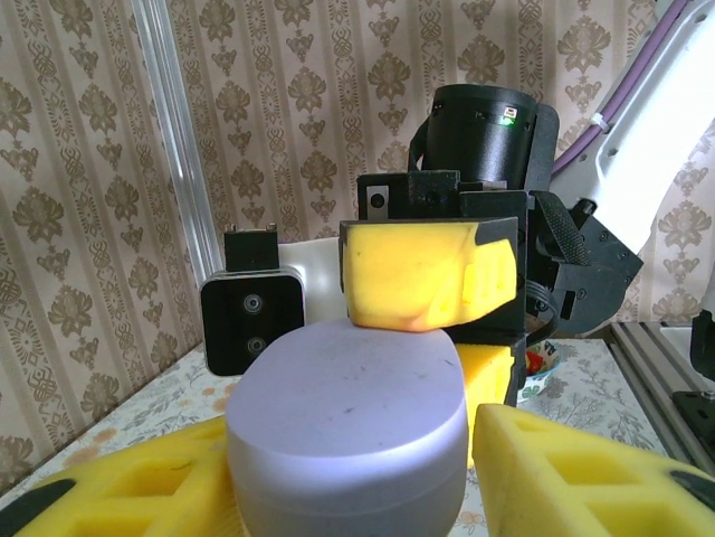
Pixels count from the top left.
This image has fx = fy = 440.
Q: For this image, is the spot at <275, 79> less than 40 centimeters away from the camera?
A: no
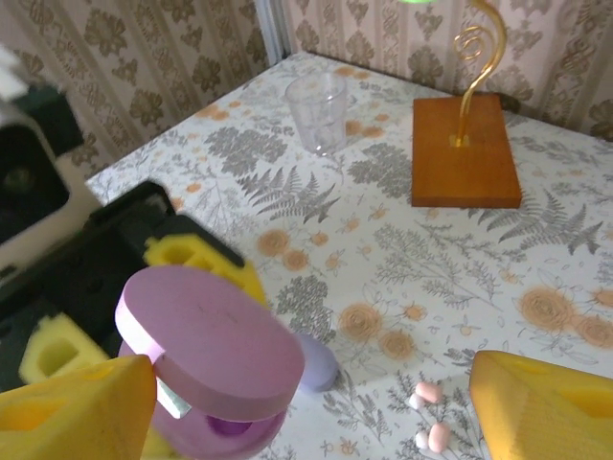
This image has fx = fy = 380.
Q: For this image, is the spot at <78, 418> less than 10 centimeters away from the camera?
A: yes
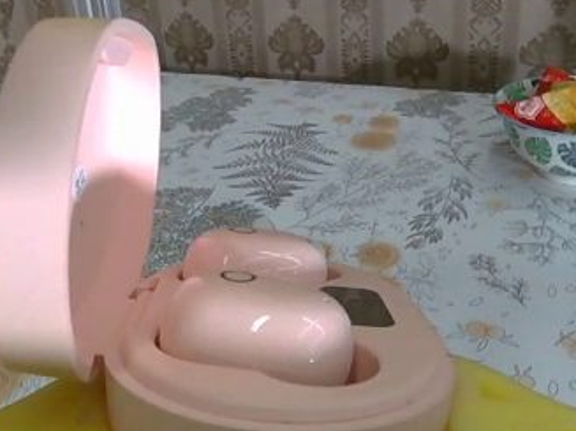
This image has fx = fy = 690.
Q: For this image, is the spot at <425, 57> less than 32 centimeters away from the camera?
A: no
